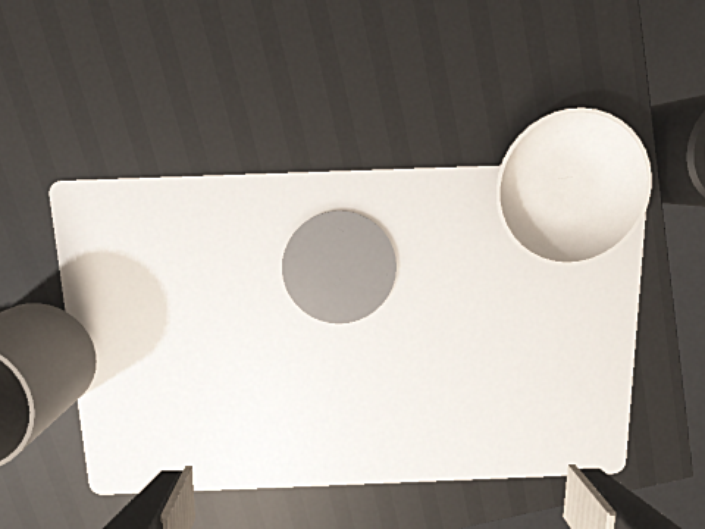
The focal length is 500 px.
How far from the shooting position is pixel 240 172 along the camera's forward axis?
1.247 ft

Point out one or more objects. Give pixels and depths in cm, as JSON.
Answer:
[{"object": "bowl", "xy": [573, 187], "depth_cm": 39.0}, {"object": "coaster", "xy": [338, 266], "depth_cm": 39.1}]

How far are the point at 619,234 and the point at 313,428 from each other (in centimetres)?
28.6

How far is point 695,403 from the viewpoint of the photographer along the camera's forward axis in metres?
1.414

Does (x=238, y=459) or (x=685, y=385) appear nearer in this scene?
(x=238, y=459)

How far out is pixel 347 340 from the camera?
40.7cm

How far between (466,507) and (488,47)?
383 millimetres

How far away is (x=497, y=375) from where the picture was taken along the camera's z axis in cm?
41.9

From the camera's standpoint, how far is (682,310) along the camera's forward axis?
136.2cm

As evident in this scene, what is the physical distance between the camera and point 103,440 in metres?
0.412

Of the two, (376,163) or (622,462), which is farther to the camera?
(622,462)

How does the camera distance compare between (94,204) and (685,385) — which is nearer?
(94,204)

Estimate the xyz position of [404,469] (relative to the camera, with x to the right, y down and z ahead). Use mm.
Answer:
(45, 177, 431)

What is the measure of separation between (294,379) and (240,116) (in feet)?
0.704

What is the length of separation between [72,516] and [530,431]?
15.96 inches

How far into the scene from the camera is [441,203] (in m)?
0.391

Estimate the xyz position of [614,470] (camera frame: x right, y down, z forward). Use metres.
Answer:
(0.228, 0.180, 0.441)

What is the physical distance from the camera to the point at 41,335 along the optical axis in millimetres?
347
